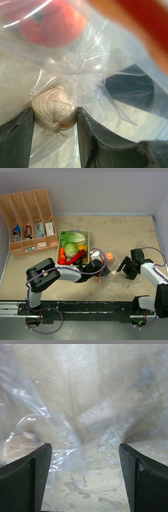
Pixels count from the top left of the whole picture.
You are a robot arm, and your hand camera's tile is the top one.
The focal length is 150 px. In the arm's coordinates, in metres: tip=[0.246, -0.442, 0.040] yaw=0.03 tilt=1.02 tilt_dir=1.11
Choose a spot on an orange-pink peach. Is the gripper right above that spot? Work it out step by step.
Orange-pink peach: at (52, 20)
Going straight down, the gripper lands at: (56, 109)
Offset right in the image ≈ 0.008 m (as if seen from straight overhead; perspective puts the point's pixel left of the landing spot)
Offset up in the image ≈ 0.097 m
Image right, in the arm's axes = (cos(yaw), sin(yaw)) = (cos(0.03), sin(0.03)) = (1.000, 0.030)
Image up, in the arm's axes = (-sin(yaw), cos(yaw)) = (-0.030, 1.000)
Move = offset right × image right + offset up × image up = 0.008 × (1.000, 0.030) + 0.097 × (-0.030, 1.000) = (0.005, 0.097) m
Target = tip + move = (0.246, -0.442) + (0.005, 0.097) = (0.251, -0.345) m
Distance to move = √(0.005² + 0.097²) = 0.097 m
Lined up (within 0.02 m)? 0.097 ≥ 0.02, so no
